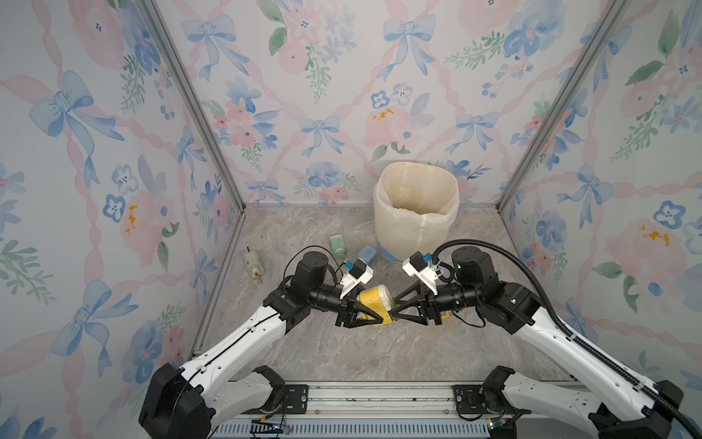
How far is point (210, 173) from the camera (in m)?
1.06
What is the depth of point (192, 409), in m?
0.39
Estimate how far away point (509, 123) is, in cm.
96.6
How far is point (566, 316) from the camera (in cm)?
88.8
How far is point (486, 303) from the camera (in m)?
0.53
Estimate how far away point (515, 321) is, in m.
0.48
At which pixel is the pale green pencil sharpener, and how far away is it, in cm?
(254, 266), 94.3 cm
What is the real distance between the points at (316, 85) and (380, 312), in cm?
72.8
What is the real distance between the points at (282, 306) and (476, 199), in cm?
103.6
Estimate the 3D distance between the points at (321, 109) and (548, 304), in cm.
84.5
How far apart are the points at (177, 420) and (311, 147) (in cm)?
89.2
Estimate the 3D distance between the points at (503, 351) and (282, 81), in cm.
109.2
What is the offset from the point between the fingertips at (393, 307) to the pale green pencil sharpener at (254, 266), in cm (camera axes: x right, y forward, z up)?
-43.5, 31.2, 5.6
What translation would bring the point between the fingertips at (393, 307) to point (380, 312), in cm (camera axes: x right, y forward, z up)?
-3.2, -1.6, -0.9
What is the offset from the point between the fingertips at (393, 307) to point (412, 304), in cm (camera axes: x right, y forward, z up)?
3.4, -5.5, 2.0
